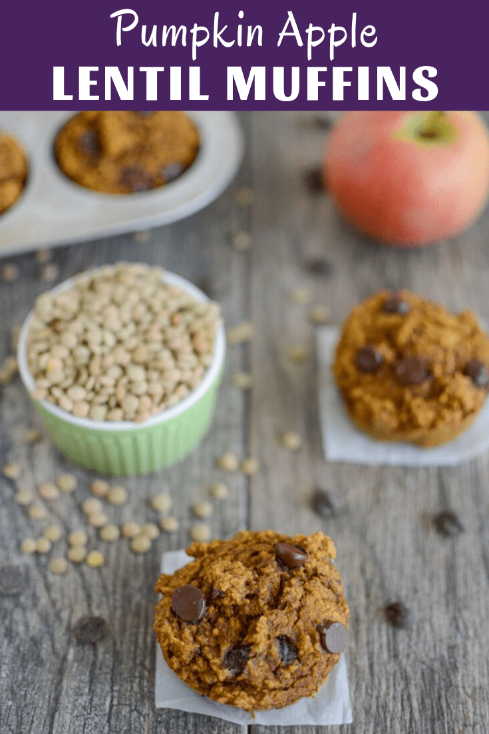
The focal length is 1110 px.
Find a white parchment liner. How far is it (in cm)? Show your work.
Position in the image: (287, 717)
Edge pixels: (156, 656), (350, 722)
Apparent span = √((350 − 156)² + (722 − 656)²) = 205 px
Actual span ≈ 8.0 cm
Distance from the camera = focal length × actual span ÷ apparent span = 1110 × 8.0 ÷ 205 = 43.3 cm
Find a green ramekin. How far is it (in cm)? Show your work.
Position in the image: (131, 434)
Edge pixels: (50, 434), (215, 399)
Apparent span = √((215 − 50)² + (434 − 399)²) = 169 px
Actual span ≈ 7.1 cm
Distance from the camera = focal length × actual span ÷ apparent span = 1110 × 7.1 ÷ 169 = 46.6 cm
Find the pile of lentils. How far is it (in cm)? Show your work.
Position in the image: (120, 344)
Edge pixels: (27, 358), (216, 328)
Apparent span = √((216 − 27)² + (358 − 328)²) = 191 px
Actual span ≈ 8.0 cm
Distance from the camera = focal length × actual span ÷ apparent span = 1110 × 8.0 ÷ 191 = 46.5 cm
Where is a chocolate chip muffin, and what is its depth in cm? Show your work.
Position in the image: (254, 618)
Edge pixels: (160, 646), (342, 591)
Apparent span = √((342 − 160)² + (646 − 591)²) = 190 px
Actual span ≈ 7.1 cm
Distance from the camera = focal length × actual span ÷ apparent span = 1110 × 7.1 ÷ 190 = 41.5 cm
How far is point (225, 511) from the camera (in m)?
0.491
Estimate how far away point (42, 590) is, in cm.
46.6
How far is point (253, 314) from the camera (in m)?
0.555
